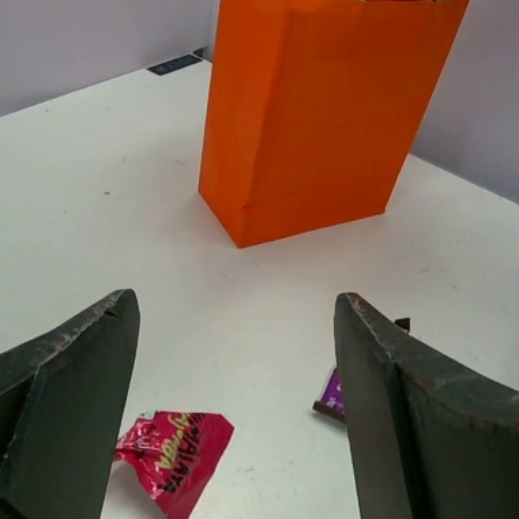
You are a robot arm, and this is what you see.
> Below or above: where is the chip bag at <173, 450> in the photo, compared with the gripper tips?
below
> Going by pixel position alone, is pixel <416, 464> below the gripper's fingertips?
yes
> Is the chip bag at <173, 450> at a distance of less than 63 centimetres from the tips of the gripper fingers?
yes
